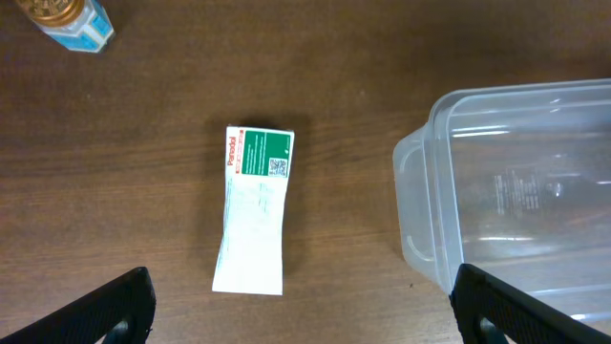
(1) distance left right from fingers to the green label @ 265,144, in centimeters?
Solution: Left by 3.0 cm.
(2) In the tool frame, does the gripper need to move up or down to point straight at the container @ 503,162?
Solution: Down.
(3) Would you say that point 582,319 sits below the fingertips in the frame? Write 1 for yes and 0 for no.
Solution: 1.
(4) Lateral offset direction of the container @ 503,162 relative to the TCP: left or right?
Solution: Right.
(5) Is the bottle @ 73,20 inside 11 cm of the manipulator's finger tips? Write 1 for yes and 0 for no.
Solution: 0
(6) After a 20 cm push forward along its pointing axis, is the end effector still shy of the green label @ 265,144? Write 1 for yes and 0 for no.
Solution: 0
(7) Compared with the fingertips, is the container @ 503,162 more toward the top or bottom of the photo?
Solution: Top.
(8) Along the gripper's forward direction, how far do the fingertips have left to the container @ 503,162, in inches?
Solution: 7.1 in.
